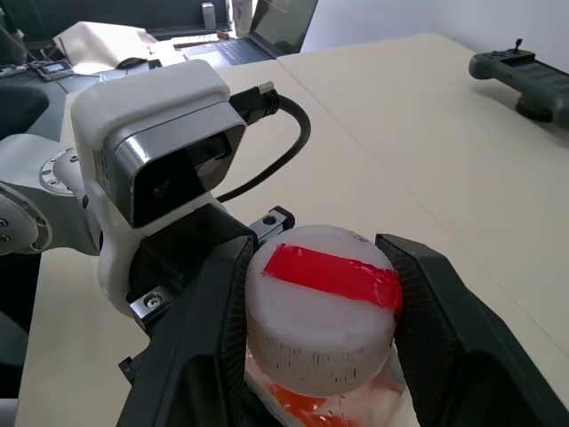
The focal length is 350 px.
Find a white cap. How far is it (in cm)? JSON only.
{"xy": [318, 329], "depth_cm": 7.4}
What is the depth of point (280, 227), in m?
0.17
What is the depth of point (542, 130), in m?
0.49
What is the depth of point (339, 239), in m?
0.09
